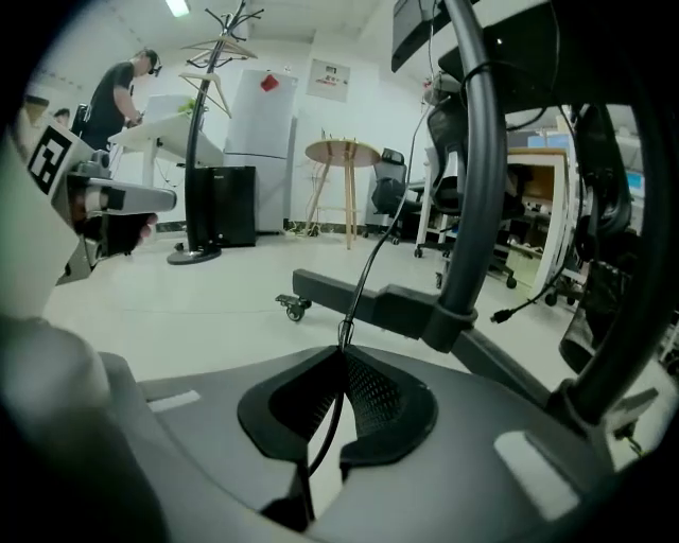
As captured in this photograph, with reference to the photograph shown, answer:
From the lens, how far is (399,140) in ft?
5.665

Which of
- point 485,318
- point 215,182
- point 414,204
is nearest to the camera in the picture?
point 485,318

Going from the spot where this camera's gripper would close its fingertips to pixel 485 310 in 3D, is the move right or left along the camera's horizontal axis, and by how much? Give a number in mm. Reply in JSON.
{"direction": "right", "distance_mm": 513}

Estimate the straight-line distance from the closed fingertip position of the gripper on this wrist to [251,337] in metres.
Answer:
0.245

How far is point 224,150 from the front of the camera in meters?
0.909

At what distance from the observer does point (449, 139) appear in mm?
711

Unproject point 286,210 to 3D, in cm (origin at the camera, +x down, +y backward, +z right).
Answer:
(-63.6, -160.5, -57.9)

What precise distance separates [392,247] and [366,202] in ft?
2.840

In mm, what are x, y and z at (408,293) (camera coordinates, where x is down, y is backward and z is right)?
(32, -207, 92)

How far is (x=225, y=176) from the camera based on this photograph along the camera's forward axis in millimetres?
707

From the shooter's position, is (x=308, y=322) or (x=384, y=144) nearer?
(x=308, y=322)

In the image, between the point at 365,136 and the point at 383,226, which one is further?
the point at 383,226

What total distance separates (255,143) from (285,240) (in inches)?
33.33

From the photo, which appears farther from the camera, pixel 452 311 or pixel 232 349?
pixel 232 349

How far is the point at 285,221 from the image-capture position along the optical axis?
164.4 centimetres

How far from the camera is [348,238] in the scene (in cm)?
109.3

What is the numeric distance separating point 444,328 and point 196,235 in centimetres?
104.1

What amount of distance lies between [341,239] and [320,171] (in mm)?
818

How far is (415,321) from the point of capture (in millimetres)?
198

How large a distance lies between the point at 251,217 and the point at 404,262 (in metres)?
0.963

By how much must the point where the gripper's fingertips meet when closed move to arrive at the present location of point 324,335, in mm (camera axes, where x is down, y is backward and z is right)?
(79, -200, -27)

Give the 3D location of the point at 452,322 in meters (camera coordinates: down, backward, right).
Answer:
(0.064, -0.165, 0.134)

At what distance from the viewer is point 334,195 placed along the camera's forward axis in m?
1.723

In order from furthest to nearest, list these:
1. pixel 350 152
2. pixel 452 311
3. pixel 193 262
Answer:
1. pixel 350 152
2. pixel 193 262
3. pixel 452 311

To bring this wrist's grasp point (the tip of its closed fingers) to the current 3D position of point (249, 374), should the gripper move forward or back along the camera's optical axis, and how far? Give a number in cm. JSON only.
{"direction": "back", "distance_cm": 4.4}

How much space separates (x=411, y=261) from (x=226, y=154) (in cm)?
159.2

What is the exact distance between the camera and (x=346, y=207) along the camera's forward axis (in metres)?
1.083
